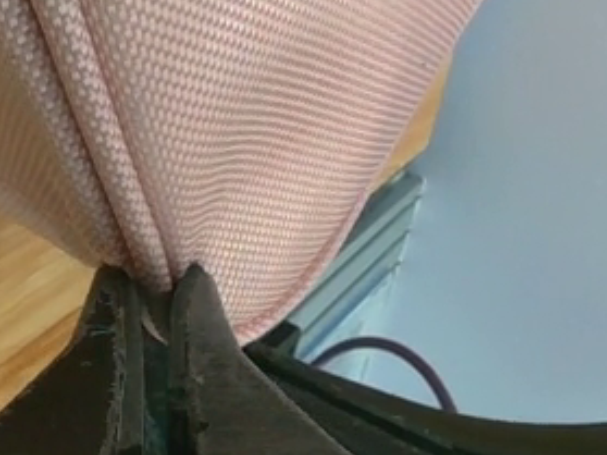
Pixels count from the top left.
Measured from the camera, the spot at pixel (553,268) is 70 cm away.
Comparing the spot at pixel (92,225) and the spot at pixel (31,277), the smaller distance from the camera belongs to the spot at pixel (92,225).
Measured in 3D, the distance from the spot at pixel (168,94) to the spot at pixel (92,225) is 2 cm.
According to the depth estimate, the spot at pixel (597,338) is 70 cm from the camera.
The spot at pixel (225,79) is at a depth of 12 cm.
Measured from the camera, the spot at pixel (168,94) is 11 cm away.
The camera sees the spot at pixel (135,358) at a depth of 11 cm.
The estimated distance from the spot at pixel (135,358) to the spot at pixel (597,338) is 64 cm.
